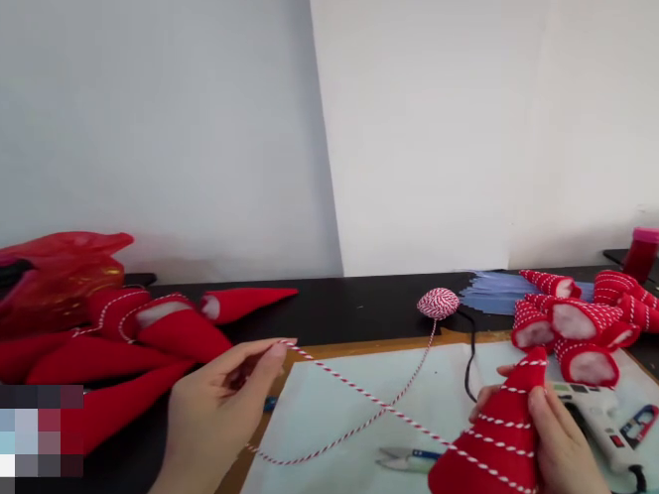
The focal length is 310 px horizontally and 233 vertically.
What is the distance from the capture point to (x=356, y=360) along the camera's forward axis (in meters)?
0.56

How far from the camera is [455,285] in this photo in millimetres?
709

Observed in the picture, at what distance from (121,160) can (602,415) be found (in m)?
1.05

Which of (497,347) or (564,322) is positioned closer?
(564,322)

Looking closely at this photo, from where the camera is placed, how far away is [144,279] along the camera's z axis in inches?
41.09

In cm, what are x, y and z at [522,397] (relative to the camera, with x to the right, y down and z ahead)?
(16.0, 17.8, 25.1)

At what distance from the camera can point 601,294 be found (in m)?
0.52

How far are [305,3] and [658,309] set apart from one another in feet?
3.15

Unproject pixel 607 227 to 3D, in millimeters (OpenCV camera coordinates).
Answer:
(899, -68, 797)

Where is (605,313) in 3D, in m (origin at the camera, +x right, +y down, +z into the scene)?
(0.416, 0.153, 0.392)

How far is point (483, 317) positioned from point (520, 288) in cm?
14.0

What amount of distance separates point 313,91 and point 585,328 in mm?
716

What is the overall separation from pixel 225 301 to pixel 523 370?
0.55 metres

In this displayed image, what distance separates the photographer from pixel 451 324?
1.968 ft

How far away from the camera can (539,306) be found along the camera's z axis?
0.52 m

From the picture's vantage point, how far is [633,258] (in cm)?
58.7

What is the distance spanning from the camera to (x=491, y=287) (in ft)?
2.17

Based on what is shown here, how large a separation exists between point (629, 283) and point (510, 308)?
272 mm

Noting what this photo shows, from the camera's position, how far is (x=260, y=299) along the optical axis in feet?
2.46
